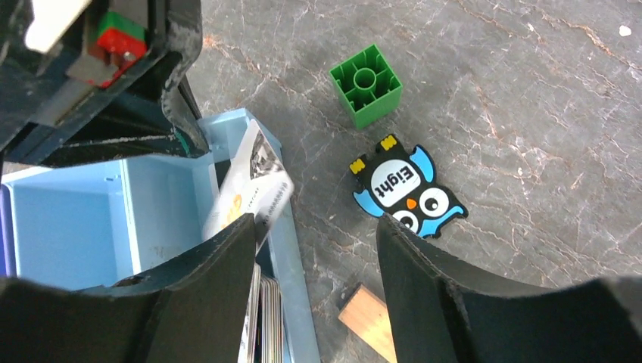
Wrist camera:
Need depth of the spot at pixel (96, 246) from the camera. Report lengths in inches. Just the number. 9.2
Depth reading at the spot at pixel (350, 190) in inches? Just the number. 9.0
Give an estimate of the distance between the spot at pixel (624, 184) and the spot at pixel (350, 190). Report lengths in inches. Just the number. 6.7
What's the distance to the spot at pixel (387, 55) from the camera position in inches? Just the number. 9.2
Which one is more in the foreground, the spot at pixel (167, 74) or the spot at pixel (624, 184)? spot at pixel (167, 74)
Check whether the spot at pixel (31, 103) lies at a greater depth than the spot at pixel (309, 333). no
Please determine how far apart the spot at pixel (167, 74) and the spot at pixel (96, 246) are. Report lengths in inches. Just the number. 7.8
